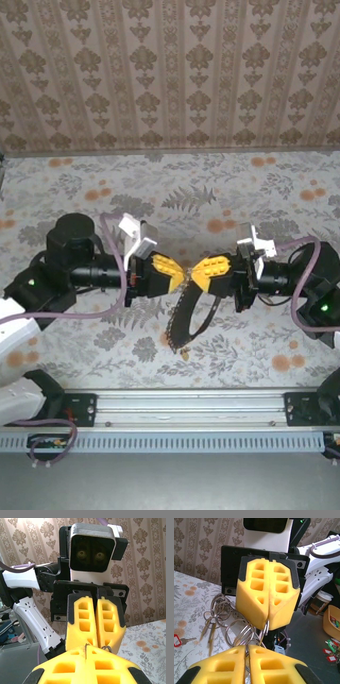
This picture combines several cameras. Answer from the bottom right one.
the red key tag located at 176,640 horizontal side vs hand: Left.
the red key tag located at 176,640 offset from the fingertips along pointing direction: 24.5 cm.
